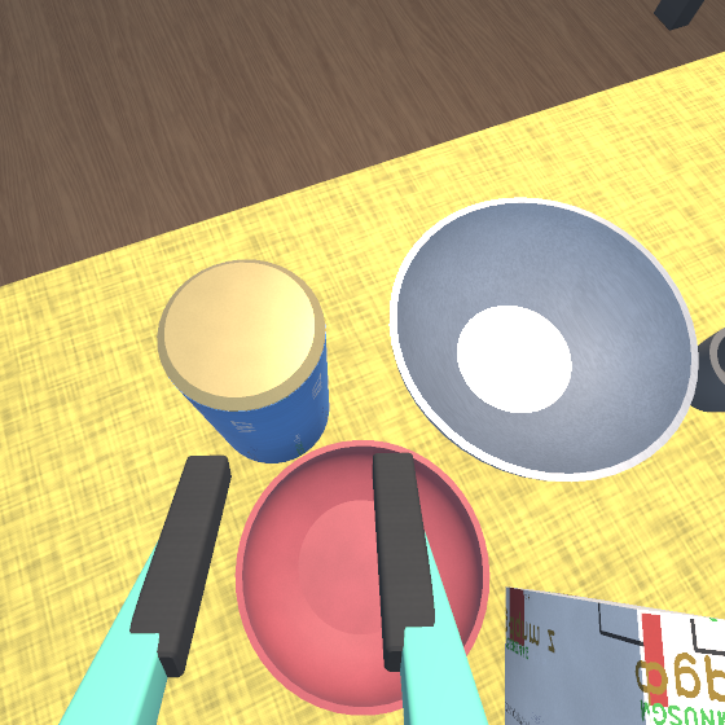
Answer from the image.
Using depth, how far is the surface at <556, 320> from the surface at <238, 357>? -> approx. 230mm
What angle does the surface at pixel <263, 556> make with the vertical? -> approx. 42°
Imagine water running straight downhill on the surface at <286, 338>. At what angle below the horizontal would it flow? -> approx. 0°
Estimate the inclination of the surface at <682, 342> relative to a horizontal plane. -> approx. 78°
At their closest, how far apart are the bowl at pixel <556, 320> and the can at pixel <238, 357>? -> approx. 37mm
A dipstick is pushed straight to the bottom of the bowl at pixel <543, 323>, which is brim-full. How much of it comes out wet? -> approx. 50mm
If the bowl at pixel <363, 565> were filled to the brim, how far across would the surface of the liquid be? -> approx. 119mm
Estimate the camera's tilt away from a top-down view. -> approx. 21°
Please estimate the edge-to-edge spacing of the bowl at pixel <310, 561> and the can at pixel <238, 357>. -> approx. 7mm
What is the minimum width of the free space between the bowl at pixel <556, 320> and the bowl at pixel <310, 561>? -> approx. 15mm
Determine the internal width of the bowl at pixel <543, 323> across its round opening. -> approx. 165mm
